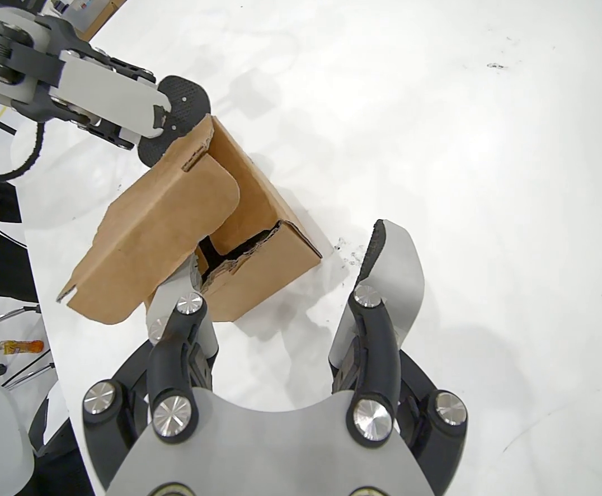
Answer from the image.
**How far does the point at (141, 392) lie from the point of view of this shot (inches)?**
~3 inches

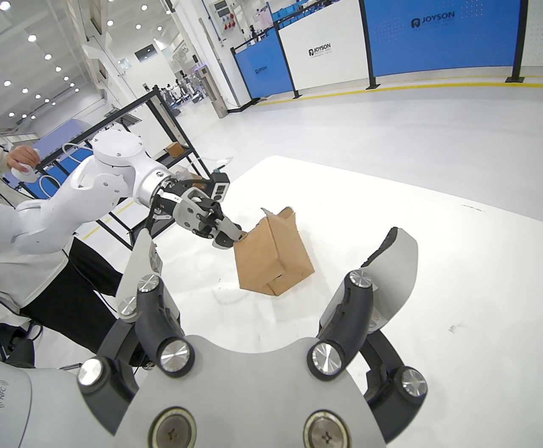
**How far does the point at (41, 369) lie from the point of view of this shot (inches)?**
~12 inches

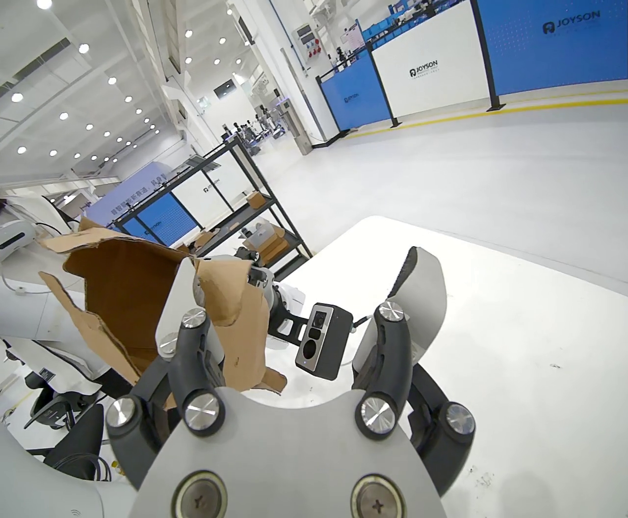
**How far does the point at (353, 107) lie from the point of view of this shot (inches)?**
~145 inches

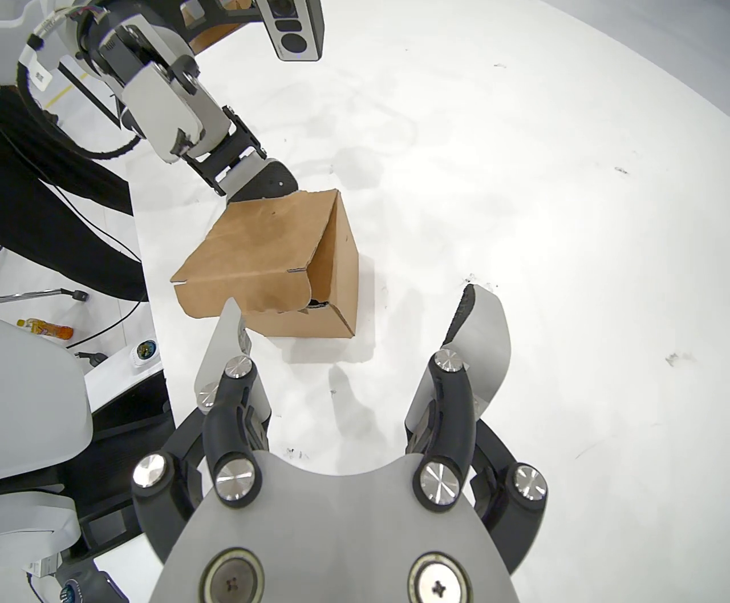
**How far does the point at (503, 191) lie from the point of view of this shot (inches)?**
~9 inches

